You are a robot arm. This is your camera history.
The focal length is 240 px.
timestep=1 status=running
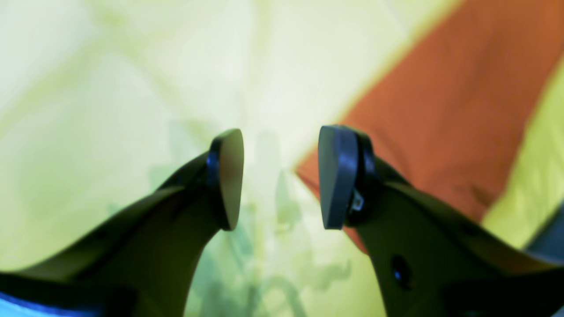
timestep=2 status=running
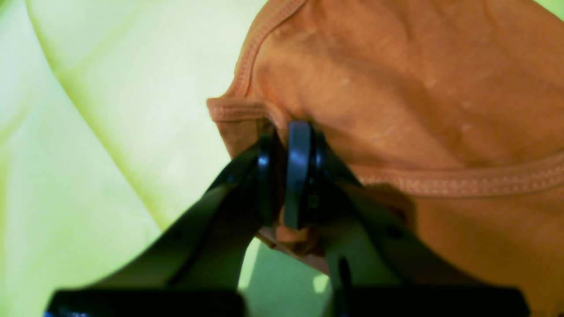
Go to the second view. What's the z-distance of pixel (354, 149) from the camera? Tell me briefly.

About 124 millimeters.

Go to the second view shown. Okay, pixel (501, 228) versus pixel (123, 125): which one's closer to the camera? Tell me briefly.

pixel (501, 228)

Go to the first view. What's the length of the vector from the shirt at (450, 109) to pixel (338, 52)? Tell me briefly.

Approximately 126 millimeters.

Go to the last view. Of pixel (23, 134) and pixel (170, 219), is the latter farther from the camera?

no

